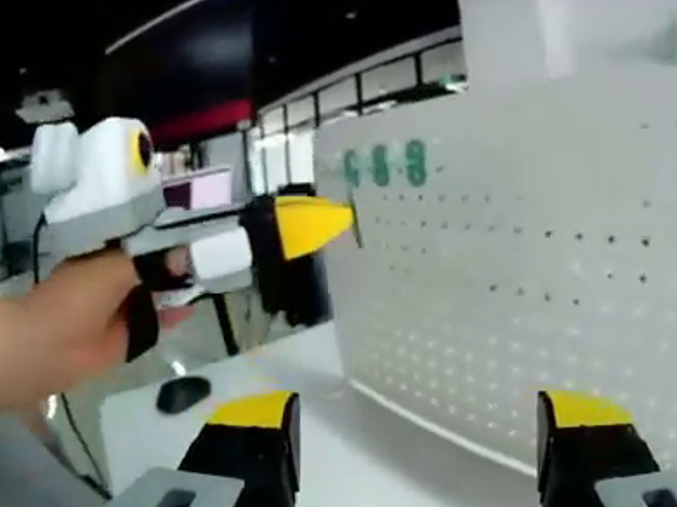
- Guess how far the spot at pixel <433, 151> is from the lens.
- 0.315 meters
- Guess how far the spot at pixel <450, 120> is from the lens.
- 0.290 meters
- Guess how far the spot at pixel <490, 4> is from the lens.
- 2.195 meters
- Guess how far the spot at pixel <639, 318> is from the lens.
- 0.189 meters
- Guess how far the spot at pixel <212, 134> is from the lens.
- 0.719 meters
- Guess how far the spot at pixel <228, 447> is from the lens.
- 0.081 meters
